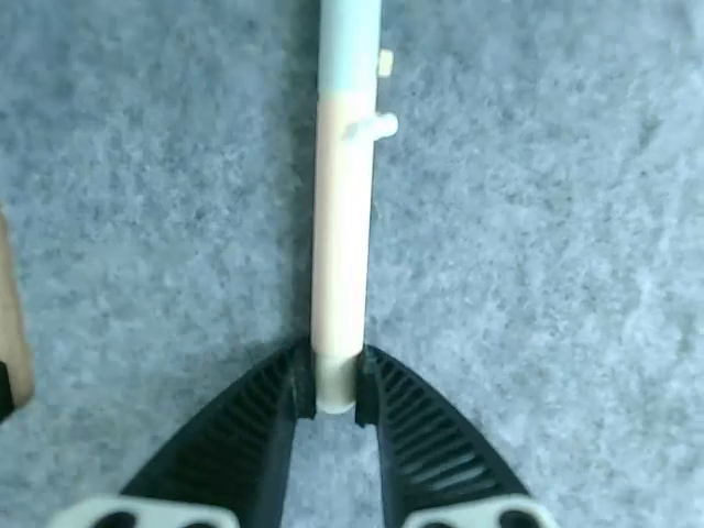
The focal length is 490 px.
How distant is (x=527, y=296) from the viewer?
0.407 ft

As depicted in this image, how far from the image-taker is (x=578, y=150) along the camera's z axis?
0.391 ft

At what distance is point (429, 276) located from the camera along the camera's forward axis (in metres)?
0.122

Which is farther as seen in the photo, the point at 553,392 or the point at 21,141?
the point at 553,392

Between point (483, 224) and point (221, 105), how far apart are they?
0.066m

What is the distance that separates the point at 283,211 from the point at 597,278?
3.14 inches

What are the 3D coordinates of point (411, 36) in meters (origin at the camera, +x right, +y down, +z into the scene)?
(0.010, -0.050, 0.110)

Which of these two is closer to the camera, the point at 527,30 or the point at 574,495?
the point at 527,30

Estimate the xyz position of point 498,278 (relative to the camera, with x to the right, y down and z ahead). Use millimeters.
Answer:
(33, 4, 123)

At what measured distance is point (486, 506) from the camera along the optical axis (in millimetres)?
77

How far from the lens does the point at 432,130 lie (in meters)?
0.116

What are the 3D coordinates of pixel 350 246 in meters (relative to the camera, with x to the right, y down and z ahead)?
(-0.003, -0.004, 0.111)

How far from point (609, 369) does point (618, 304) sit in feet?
0.057

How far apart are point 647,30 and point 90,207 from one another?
13.2 centimetres

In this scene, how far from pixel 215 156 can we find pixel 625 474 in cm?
13.5

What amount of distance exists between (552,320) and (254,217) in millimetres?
78

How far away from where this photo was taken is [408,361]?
12.6 cm

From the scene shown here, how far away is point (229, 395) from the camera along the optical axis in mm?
102

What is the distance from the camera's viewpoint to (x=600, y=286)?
126 mm

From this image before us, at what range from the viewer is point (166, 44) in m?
0.106

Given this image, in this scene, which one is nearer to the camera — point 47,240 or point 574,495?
point 47,240
